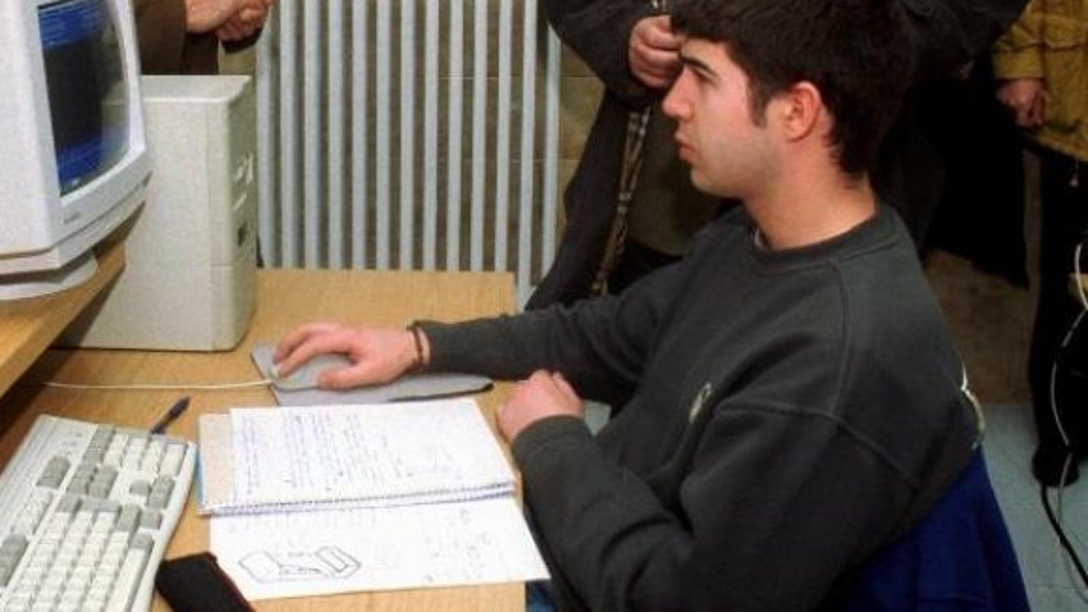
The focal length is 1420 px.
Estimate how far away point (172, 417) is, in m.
1.594
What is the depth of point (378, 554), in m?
1.291
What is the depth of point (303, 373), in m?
1.689
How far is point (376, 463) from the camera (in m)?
1.466
